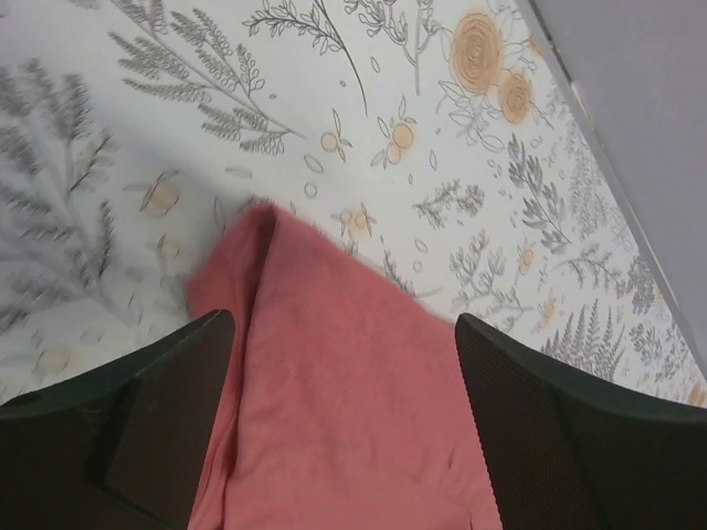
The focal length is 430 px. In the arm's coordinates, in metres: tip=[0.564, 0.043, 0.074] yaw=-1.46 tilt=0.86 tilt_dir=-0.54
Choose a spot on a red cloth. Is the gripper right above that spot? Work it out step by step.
Red cloth: pixel (345, 430)
Spot straight below the gripper: (284, 293)
Error right in the image: about 0.040 m
Error up in the image: about -0.087 m
Image right, in the arm's axes = (cos(yaw), sin(yaw)) = (cos(-1.46), sin(-1.46)) = (0.111, -0.994)
Image up, in the arm's axes = (-sin(yaw), cos(yaw)) = (0.994, 0.111)
Move = error right * image right + error up * image up = 0.040 * (0.111, -0.994) + (-0.087) * (0.994, 0.111) = (-0.082, -0.049) m
Target = tip + move = (0.564, 0.043) + (-0.082, -0.049) = (0.482, -0.006) m
Distance to move = sqrt((-0.082)^2 + (-0.049)^2) = 0.096 m
Lined up (within 0.02 m)? 0.096 >= 0.02, so no
